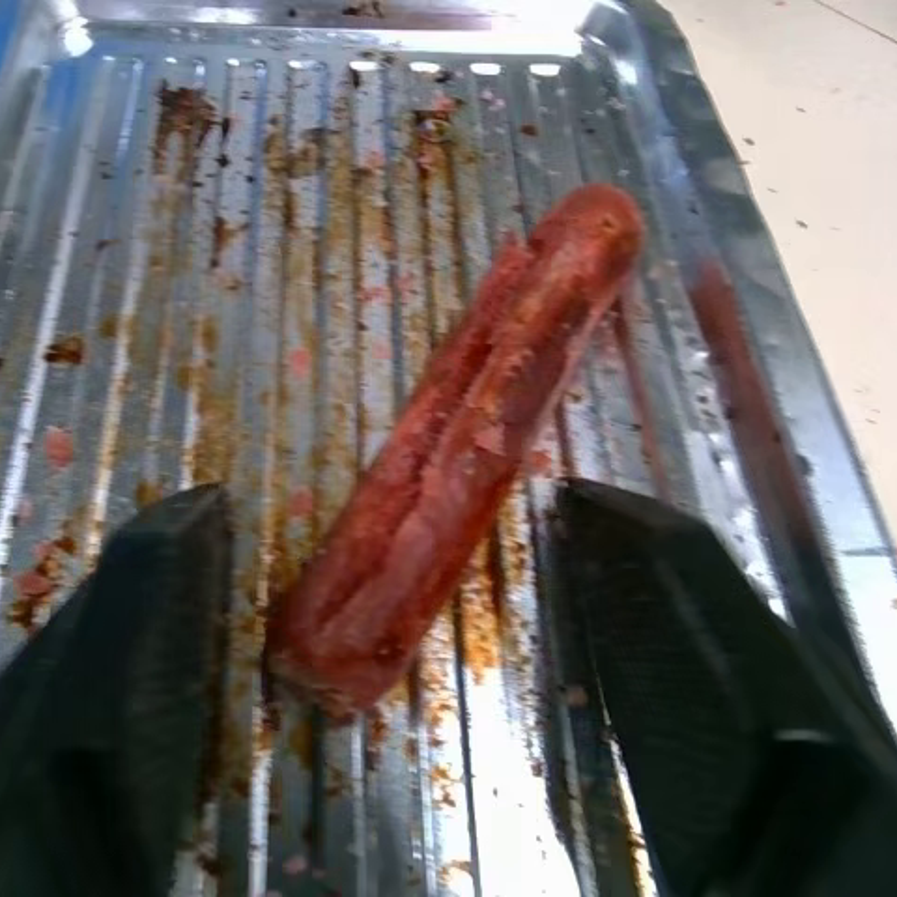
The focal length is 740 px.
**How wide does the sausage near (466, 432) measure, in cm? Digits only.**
1.7

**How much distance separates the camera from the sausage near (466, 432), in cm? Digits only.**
9.6

